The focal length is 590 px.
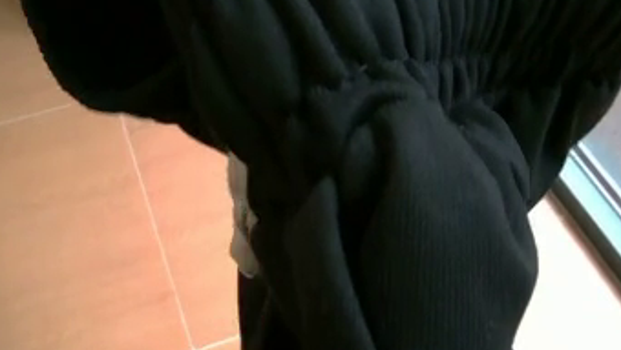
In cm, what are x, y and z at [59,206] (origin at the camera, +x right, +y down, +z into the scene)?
(-62.4, 8.2, 146.4)

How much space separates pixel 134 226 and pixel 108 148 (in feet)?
0.882

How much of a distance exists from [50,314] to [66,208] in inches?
11.26

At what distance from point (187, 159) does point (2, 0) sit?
0.921 metres

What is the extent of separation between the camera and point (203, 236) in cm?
142.9

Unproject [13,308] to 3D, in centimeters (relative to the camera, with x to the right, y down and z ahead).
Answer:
(-66.5, 30.1, 129.4)

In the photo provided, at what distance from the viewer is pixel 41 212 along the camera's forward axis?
1452 mm

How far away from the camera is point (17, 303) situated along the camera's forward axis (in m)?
1.301

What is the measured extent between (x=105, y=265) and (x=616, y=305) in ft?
3.843

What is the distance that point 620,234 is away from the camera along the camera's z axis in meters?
1.339

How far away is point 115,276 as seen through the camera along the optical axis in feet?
4.423

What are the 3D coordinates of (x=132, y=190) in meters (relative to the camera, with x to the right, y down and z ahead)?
(-0.451, 0.042, 1.498)

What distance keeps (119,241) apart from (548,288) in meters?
1.006

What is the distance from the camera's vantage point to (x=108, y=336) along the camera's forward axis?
4.129 ft

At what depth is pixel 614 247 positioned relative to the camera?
1.322 m

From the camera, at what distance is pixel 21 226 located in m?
1.427

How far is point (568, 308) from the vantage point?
1279mm
